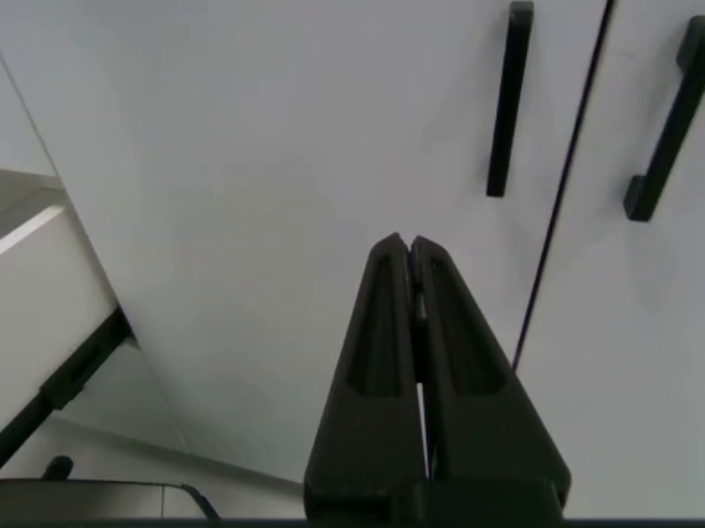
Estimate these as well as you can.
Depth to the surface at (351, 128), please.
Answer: The surface at (351, 128) lies at roughly 304 mm from the camera.
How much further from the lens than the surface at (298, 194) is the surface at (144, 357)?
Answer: With the surface at (298, 194) set to zero depth, the surface at (144, 357) sits at 214 mm.
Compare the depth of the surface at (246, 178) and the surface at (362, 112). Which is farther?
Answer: Comparing the surface at (362, 112) and the surface at (246, 178), the more distant object is the surface at (246, 178).
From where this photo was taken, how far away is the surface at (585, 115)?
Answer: Measured from the camera, the surface at (585, 115) is 265 mm away.
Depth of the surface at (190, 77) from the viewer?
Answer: The camera sees the surface at (190, 77) at a depth of 312 mm.
